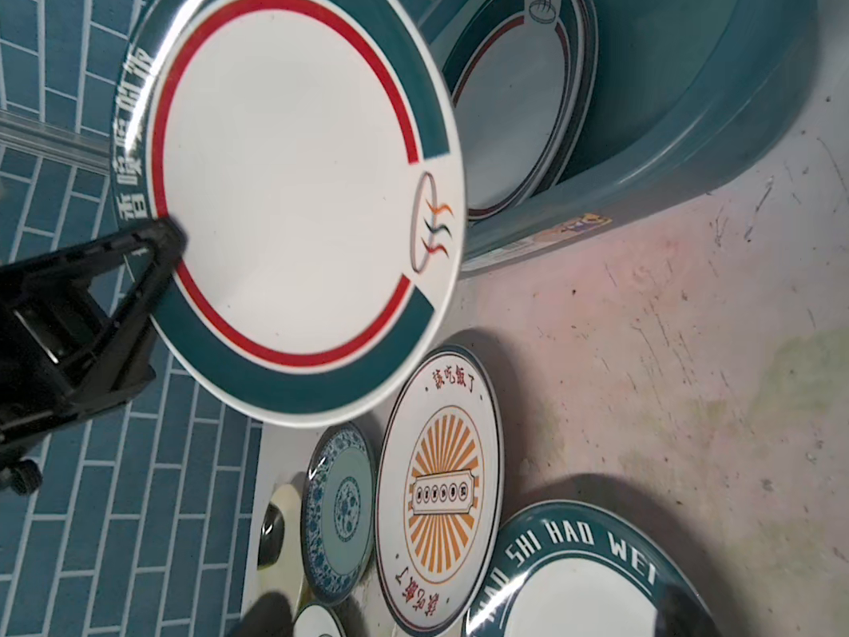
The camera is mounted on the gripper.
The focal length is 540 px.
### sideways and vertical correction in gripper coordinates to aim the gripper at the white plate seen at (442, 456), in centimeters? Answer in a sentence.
To center the white plate seen at (442, 456) on the tool axis, the gripper moves 1.2 cm to the left and 18.8 cm down.

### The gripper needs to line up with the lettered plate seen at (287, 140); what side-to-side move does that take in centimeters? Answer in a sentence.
Seen from the wrist camera, the lettered plate seen at (287, 140) is offset from the fingertips by 7.0 cm to the left.

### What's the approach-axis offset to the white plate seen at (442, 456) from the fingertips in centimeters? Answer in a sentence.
Along the tool axis, the white plate seen at (442, 456) sits beyond the tool tip by 24.9 cm.

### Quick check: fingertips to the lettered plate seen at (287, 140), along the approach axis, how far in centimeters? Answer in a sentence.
To be level with the lettered plate seen at (287, 140), the gripper must still advance 16.0 cm.

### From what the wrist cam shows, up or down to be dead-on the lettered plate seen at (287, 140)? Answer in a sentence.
To aim directly at the lettered plate seen at (287, 140), the end effector must shift, in its own camera frame, up.

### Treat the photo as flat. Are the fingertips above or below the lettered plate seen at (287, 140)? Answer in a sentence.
The fingertips appear below the lettered plate seen at (287, 140) in the photo.

